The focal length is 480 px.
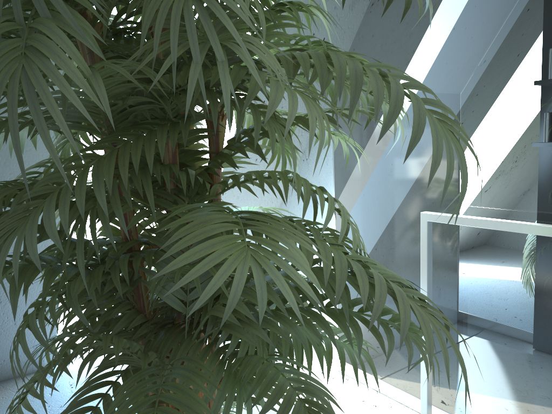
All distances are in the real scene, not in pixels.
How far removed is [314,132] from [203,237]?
0.16m

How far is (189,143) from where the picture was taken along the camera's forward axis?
33.0 inches

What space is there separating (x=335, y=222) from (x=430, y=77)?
31.6 inches

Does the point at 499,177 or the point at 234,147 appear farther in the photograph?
the point at 499,177

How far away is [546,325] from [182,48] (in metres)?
1.52

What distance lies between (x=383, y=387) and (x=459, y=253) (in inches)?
30.0

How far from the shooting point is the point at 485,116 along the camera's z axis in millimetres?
1597

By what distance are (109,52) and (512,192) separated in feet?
4.26

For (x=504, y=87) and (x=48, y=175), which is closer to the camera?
(x=48, y=175)

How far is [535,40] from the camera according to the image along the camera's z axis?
1.45 meters

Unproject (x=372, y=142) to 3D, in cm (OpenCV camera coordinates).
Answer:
(41, -27, 202)

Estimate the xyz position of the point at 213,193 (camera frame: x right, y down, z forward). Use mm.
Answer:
(-110, -24, 836)

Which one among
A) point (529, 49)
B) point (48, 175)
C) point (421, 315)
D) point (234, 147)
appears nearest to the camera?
point (421, 315)

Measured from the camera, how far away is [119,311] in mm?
785

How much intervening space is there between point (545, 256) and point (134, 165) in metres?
1.35

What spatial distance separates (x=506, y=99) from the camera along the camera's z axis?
1535 mm

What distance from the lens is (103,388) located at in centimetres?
228

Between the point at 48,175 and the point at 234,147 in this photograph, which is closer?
the point at 48,175

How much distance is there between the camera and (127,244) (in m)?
0.80

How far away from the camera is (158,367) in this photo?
2.46 ft

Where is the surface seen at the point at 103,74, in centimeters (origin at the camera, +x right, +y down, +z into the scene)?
(-21, -16, 58)

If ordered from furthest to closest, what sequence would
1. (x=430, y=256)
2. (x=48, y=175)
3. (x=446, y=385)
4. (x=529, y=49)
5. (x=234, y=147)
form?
(x=446, y=385)
(x=430, y=256)
(x=529, y=49)
(x=234, y=147)
(x=48, y=175)

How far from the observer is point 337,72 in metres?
0.58
